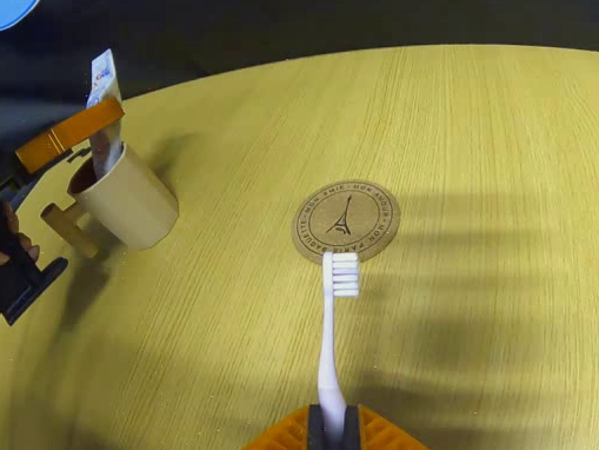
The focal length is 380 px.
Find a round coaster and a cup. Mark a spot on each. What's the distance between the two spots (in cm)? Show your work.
Round coaster: at (350, 211), depth ~ 32.6 cm
Cup: at (125, 196), depth ~ 32.9 cm
Gap in the image plane ~ 21.5 cm
Depth gap = 32.9 - 32.6 = 0.3 cm
Straight-line distance = sqrt(gap in the image plane**2 + depth gap**2) = sqrt(21.5**2 + 0.3**2) = 21.5 cm
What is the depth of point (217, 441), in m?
0.235
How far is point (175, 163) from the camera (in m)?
0.478
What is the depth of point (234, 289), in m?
0.316
